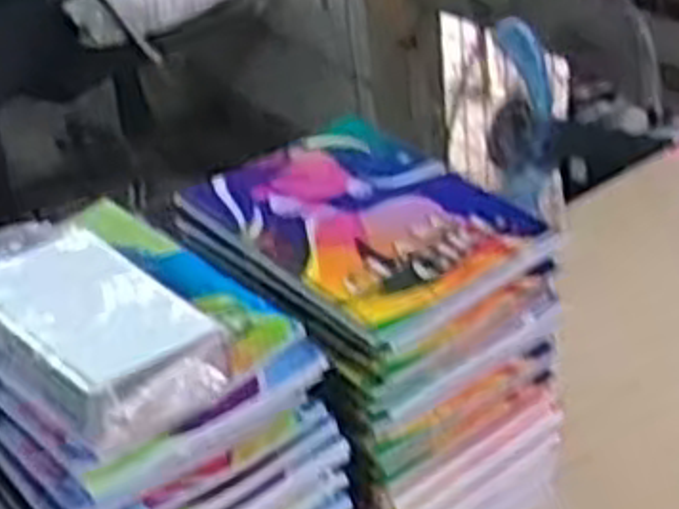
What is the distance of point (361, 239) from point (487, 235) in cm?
7.8

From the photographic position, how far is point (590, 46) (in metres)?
2.038

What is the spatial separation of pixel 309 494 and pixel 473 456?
0.463ft

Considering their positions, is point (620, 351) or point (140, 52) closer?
point (620, 351)

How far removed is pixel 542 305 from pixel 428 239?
8.6 cm

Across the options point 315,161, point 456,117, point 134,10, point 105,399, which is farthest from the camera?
point 134,10

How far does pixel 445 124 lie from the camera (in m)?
2.607

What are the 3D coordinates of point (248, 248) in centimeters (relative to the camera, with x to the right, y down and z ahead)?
(-5.6, -0.3, 77.6)

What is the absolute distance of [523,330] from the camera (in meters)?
0.786

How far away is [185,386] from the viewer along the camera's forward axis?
64.4cm

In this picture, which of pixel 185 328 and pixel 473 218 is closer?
pixel 185 328

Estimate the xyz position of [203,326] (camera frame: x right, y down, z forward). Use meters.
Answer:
(-0.072, 0.038, 0.660)

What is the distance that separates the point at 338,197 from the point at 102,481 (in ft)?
0.902

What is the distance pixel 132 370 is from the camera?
627 millimetres

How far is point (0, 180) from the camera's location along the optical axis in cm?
259.1

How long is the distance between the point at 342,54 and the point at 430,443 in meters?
2.232

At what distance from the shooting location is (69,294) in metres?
0.677

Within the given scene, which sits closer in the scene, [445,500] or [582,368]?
[445,500]

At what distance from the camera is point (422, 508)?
2.614 ft

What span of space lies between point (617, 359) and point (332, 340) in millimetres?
302

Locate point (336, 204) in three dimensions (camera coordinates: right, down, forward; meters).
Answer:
(-0.002, -0.032, 0.819)

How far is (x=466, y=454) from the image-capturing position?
0.809 m

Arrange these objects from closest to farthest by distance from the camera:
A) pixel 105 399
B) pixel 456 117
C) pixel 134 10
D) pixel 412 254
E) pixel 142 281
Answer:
pixel 105 399 < pixel 142 281 < pixel 412 254 < pixel 456 117 < pixel 134 10
